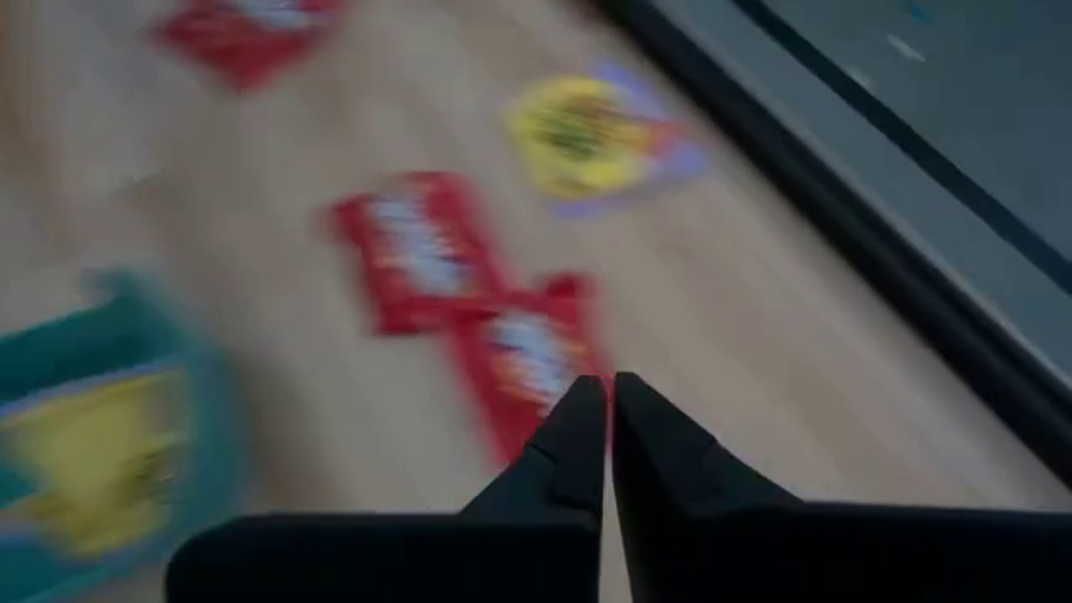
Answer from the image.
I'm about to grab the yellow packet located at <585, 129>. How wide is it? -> Looks like 6.2 centimeters.
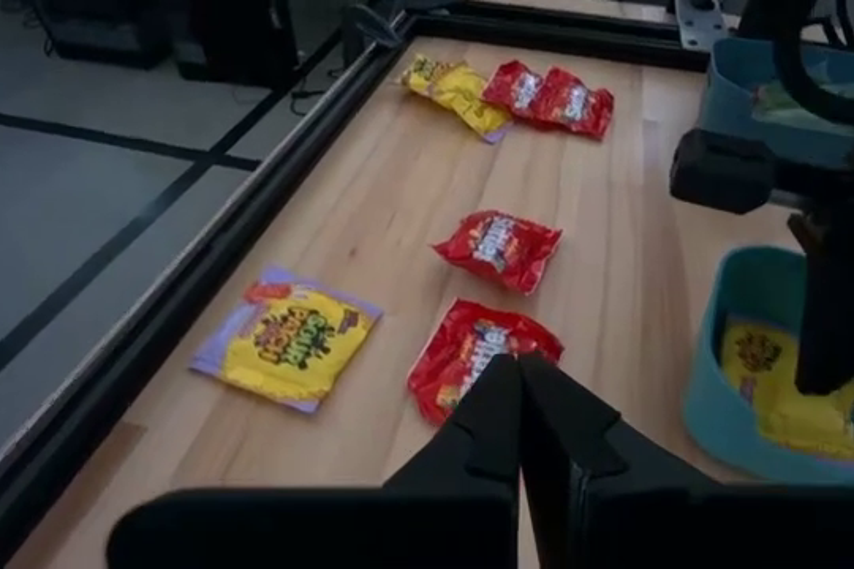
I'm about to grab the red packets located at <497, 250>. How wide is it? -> Looks like 5.9 centimeters.
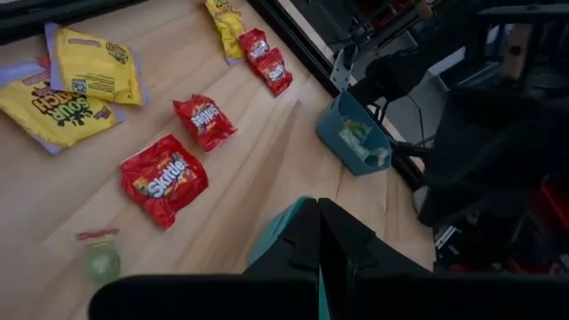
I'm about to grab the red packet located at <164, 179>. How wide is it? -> Looks like 6.7 centimeters.
